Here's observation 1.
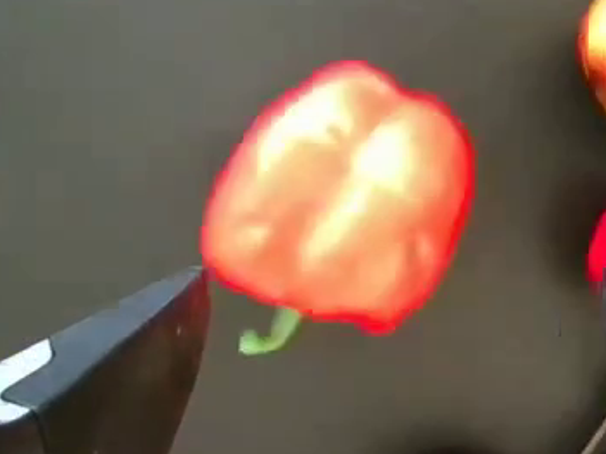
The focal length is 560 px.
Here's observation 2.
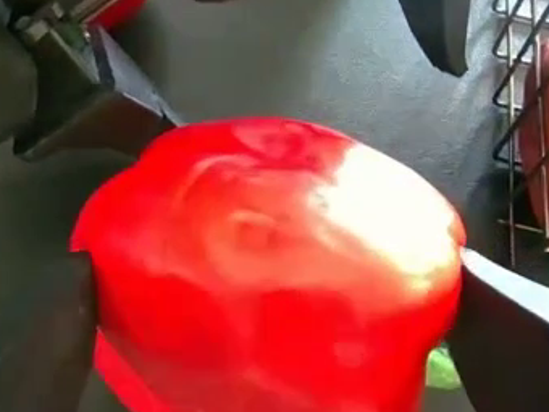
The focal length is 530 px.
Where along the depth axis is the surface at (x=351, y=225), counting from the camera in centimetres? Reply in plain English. The picture puts the surface at (x=351, y=225) at a depth of 8.7 centimeters.
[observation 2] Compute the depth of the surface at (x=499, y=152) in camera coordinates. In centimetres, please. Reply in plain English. The camera's distance to the surface at (x=499, y=152) comes out to 16.2 centimeters.
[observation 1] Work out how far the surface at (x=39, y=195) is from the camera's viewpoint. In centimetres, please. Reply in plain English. The camera depth at the surface at (x=39, y=195) is 23.8 centimeters.
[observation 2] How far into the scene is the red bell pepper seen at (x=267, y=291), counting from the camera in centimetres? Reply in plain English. The range from the camera to the red bell pepper seen at (x=267, y=291) is 8.3 centimeters.
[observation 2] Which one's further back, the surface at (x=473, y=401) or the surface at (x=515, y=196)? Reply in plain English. As for the surface at (x=473, y=401) and the surface at (x=515, y=196), the farther away is the surface at (x=515, y=196).
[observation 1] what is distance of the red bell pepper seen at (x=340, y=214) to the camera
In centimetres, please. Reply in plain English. The picture puts the red bell pepper seen at (x=340, y=214) at a depth of 15.0 centimeters.
